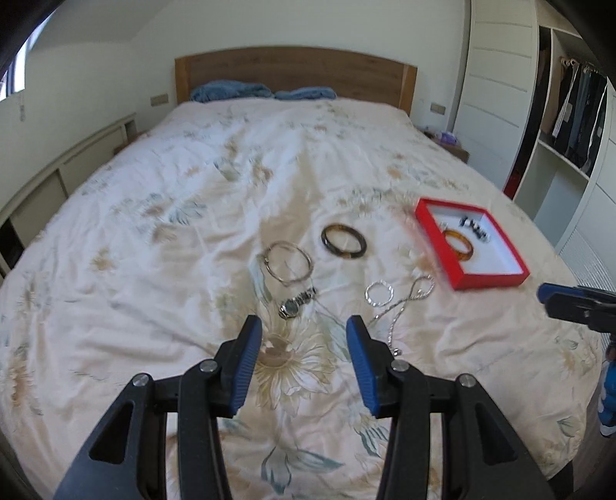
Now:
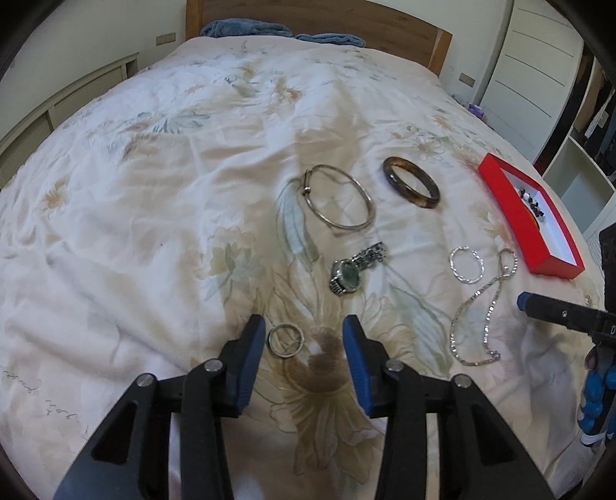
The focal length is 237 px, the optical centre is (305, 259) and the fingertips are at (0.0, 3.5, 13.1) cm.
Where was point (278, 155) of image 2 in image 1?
[250, 239]
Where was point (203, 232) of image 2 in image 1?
[211, 288]
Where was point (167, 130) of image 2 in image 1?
[180, 221]
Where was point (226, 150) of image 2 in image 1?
[220, 237]
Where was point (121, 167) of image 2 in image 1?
[154, 248]
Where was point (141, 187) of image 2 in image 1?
[171, 262]
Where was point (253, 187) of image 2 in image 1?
[236, 262]
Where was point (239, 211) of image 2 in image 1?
[228, 277]
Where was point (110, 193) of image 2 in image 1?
[151, 266]
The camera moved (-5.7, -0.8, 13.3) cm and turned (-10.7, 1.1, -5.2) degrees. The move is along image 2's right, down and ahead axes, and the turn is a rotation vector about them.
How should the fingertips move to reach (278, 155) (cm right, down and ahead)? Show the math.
Match in image 1: (250, 239)
Lens distortion: too large to triangulate
Estimated depth ≈ 18.4 cm
Right of the camera ≈ -2.2 cm
Down from the camera ≈ -8.7 cm
Offset = (right, down, depth) - fingertips = (-2.2, -8.7, 18.4) - (0.0, 3.5, 13.1) = (-2.2, -12.2, 5.3) cm
Between the fingers? no
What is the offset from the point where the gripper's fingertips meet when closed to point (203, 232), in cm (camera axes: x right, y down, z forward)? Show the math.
Match in image 1: (211, 288)
Lens distortion: small
Corrected for the turn = (211, 288) rotated by (10.7, -1.1, 5.2) degrees = (206, 235)
Disparity in x = 206 - 203 = 3 px, too small to triangulate
Estimated depth ≈ 13.6 cm
Right of the camera ≈ -6.2 cm
Down from the camera ≈ -1.7 cm
Offset = (right, down, depth) - fingertips = (-6.2, -1.7, 13.6) - (0.0, 3.5, 13.1) = (-6.2, -5.2, 0.5) cm
Between the fingers? no
